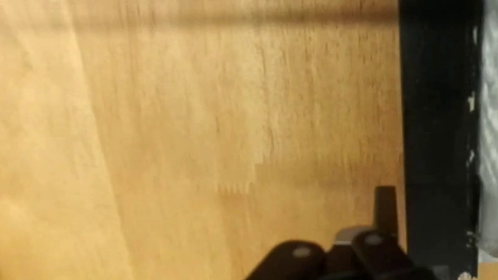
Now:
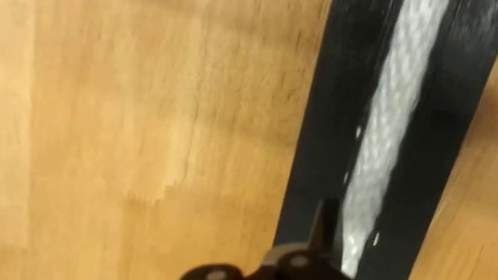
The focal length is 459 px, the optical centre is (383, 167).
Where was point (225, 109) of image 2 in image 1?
[293, 47]
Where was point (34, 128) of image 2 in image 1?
[104, 141]
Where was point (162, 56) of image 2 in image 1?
[208, 6]
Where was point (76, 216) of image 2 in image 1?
[173, 232]
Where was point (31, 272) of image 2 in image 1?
out of view
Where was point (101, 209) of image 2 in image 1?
[196, 215]
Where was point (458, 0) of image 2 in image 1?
out of view
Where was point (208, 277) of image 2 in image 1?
on the gripper
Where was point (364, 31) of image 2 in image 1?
out of view
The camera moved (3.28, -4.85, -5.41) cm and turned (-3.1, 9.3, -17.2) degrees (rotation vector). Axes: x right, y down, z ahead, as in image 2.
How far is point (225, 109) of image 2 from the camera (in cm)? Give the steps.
Match in image 1: (293, 47)
Lens distortion: small
Without the rotation = (293, 47) rotated by (3.1, -9.3, 17.2) degrees = (258, -19)
Disparity in y = -19 − 109 = -128 px
Pixels from centre = -19 − 167 = -186 px
Depth = (focal length × move down − pixels from centre × move ahead) ÷ disparity = (459 × (-4.85) − (-186) × (-5.41)) ÷ (-128) = (-2226.15 − 1006.26) ÷ (-128) = -3232.41 ÷ (-128) = 25.3 cm
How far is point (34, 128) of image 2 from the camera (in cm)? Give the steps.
Match in image 1: (104, 141)
Lens distortion: small
Without the rotation = (104, 141) rotated by (3.1, -9.3, 17.2) degrees = (15, 7)
Disparity in y = 7 − 128 = -121 px
Pixels from centre = 7 − 167 = -160 px
Depth = (focal length × move down − pixels from centre × move ahead) ÷ disparity = (459 × (-4.85) − (-160) × (-5.41)) ÷ (-121) = (-2226.15 − 865.6) ÷ (-121) = -3091.75 ÷ (-121) = 25.6 cm
